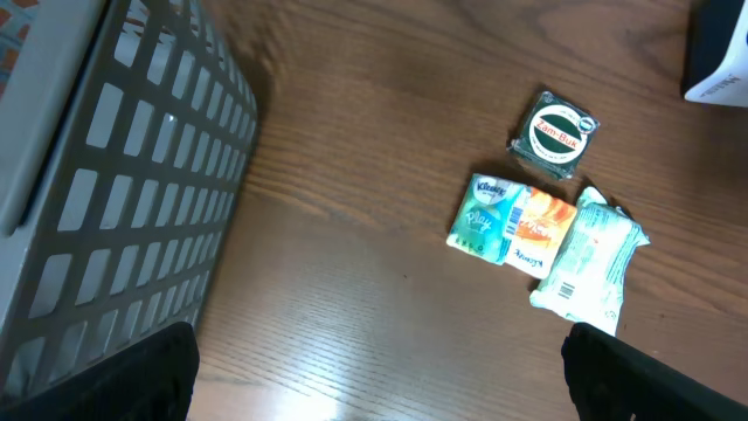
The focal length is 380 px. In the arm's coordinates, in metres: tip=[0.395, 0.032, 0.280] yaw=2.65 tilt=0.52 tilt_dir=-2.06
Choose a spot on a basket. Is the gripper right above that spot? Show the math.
Basket: pixel (118, 211)
Spot straight below the gripper: (375, 263)
Offset right in the image: about -0.127 m
Offset up in the image: about 0.038 m
Image right, in the arm's axes = (cos(yaw), sin(yaw)) = (cos(2.65), sin(2.65)) = (-0.882, 0.472)
Image up, in the arm's axes = (-sin(yaw), cos(yaw)) = (-0.472, -0.882)
Move = offset right * image right + offset up * image up = -0.127 * (-0.882, 0.472) + 0.038 * (-0.472, -0.882) = (0.094, -0.093) m
Goal = tip + move = (0.395, 0.032) + (0.094, -0.093) = (0.489, -0.061) m
Length of the move = sqrt(0.094^2 + (-0.093)^2) = 0.132 m
Lined up (within 0.02 m)? 0.132 >= 0.02, so no
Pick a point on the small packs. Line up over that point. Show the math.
Small packs: pixel (485, 216)
Spot straight below the gripper: (375, 263)
Offset right in the image: about 0.099 m
Offset up in the image: about 0.046 m
Image right, in the arm's axes = (cos(yaw), sin(yaw)) = (cos(2.65), sin(2.65)) = (-0.882, 0.472)
Image up, in the arm's axes = (-sin(yaw), cos(yaw)) = (-0.472, -0.882)
Move = offset right * image right + offset up * image up = 0.099 * (-0.882, 0.472) + 0.046 * (-0.472, -0.882) = (-0.109, 0.006) m
Goal = tip + move = (0.395, 0.032) + (-0.109, 0.006) = (0.286, 0.038) m
Length of the move = sqrt((-0.109)^2 + 0.006^2) = 0.109 m
Lined up already (within 0.02 m)? 0.109 >= 0.02, so no
